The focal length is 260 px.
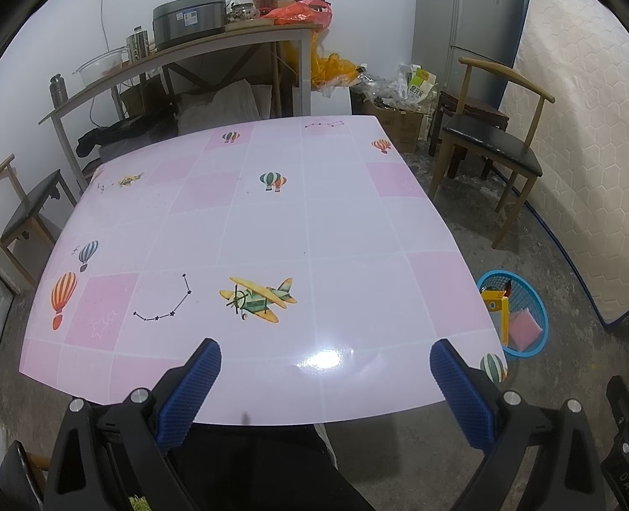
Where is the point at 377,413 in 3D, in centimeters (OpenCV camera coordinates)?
(4.3, 10.7, 14.9)

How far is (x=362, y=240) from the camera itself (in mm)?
264

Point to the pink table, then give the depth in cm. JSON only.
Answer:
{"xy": [280, 223], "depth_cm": 28.5}

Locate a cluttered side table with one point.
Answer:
(188, 52)

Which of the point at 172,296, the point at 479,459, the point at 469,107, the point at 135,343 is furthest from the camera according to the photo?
the point at 469,107

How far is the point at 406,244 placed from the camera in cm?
26.0

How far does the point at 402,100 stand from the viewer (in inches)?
48.94

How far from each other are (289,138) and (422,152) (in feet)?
4.327

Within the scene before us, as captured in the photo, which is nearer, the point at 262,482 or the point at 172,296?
the point at 262,482

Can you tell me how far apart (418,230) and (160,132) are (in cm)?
124.3

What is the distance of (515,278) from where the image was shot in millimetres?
542

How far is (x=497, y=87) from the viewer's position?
1126 mm

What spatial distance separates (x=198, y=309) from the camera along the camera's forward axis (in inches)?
8.31

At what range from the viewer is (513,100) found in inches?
40.93

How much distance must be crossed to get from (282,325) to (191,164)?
14.10 inches

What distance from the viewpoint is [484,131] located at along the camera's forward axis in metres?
0.769

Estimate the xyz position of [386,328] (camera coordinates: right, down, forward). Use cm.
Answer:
(5.7, 5.8, 19.4)

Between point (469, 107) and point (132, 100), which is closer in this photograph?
point (469, 107)

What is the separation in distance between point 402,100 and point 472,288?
142.7cm
